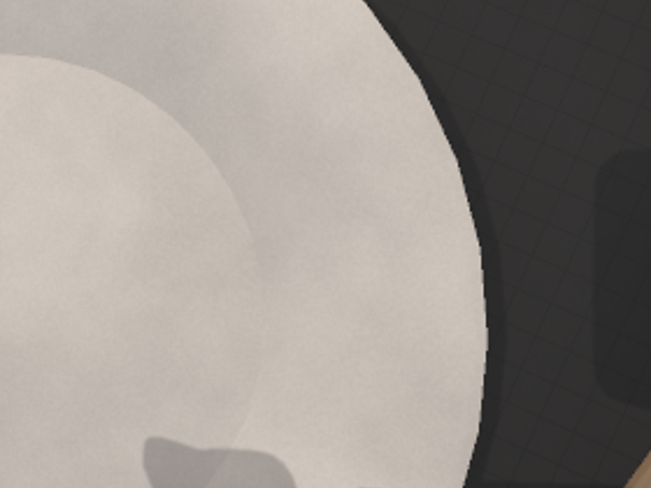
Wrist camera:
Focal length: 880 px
distance between the spot at pixel [10, 438] and the plate at [110, 333] - 34 mm
the plate at [110, 333] depth value - 203 mm
the spot at pixel [582, 275] camera depth - 212 mm
